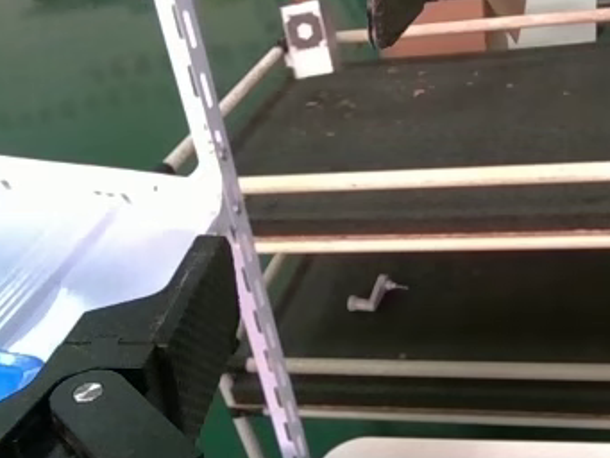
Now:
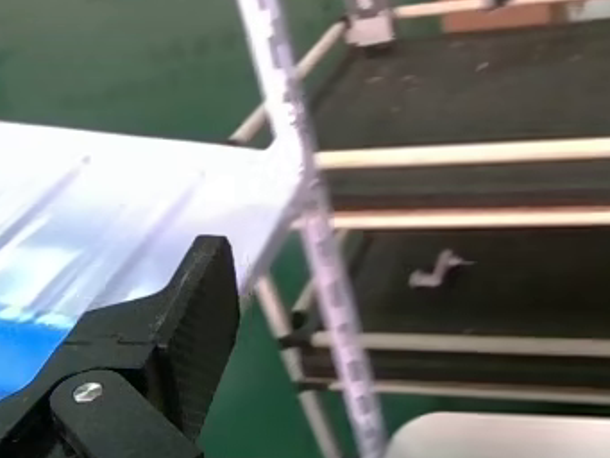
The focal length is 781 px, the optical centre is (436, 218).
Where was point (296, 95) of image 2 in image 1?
[217, 123]
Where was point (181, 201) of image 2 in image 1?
[101, 227]
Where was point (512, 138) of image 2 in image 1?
[445, 164]
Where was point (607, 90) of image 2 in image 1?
[539, 117]
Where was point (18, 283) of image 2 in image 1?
out of view
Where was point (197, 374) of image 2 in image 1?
on the gripper
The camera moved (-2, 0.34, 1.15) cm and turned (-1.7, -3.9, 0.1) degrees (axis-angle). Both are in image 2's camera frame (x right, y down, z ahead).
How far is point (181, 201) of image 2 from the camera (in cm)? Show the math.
Match in image 1: (101, 227)
Lens distortion: small
Without the rotation = (101, 227) rotated by (1.7, 3.9, -0.1) degrees = (162, 204)
Disparity in x = 162 - 181 = -19 px
Pixels from centre = 162 - 436 = -274 px
Depth = (focal length * move right - pixels from centre * move ahead) / disparity = (781 * (-2) - (-274) * 1.15) / (-19) = (-1562 - (-315.1)) / (-19) = -1246.9 / (-19) = 65.6 cm
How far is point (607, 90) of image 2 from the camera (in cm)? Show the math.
Match in image 1: (539, 117)
Lens distortion: small
Without the rotation = (539, 117) rotated by (1.7, 3.9, -0.1) degrees = (594, 92)
Disparity in x = 594 - 607 = -13 px
Pixels from centre = 594 - 436 = 158 px
Depth = (focal length * move right - pixels from centre * move ahead) / disparity = (781 * (-2) - 158 * 1.15) / (-13) = (-1562 - 181.7) / (-13) = -1743.7 / (-13) = 134.1 cm
